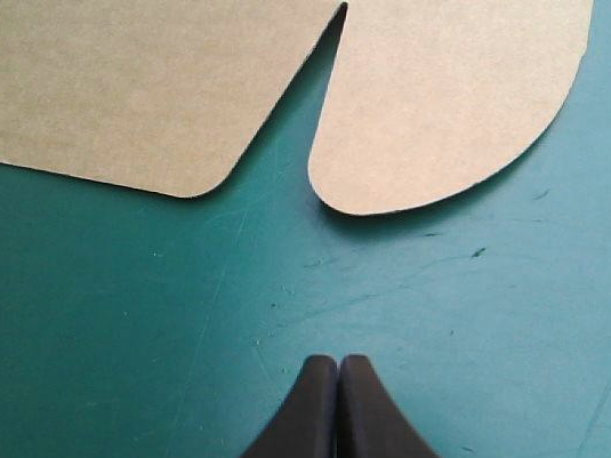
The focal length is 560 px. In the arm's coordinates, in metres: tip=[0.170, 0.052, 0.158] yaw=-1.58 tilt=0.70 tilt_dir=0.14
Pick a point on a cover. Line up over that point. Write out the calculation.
Cover: at (137, 114)
Spot straight below the gripper: (361, 413)
Offset right in the image ≈ -0.096 m
Offset up in the image ≈ 0.122 m
Image right, in the arm's axes = (cos(yaw), sin(yaw)) = (cos(-1.58), sin(-1.58)) = (-0.009, -1.000)
Image up, in the arm's axes = (-sin(yaw), cos(yaw)) = (1.000, -0.009)
Move = offset right × image right + offset up × image up = -0.096 × (-0.009, -1.000) + 0.122 × (1.000, -0.009) = (0.123, 0.095) m
Target = tip + move = (0.170, 0.052) + (0.123, 0.095) = (0.293, 0.147) m
Length of the move = √(0.123² + 0.095²) = 0.155 m
Lined up to begin with (within 0.02 m)? 0.155 ≥ 0.02, so no
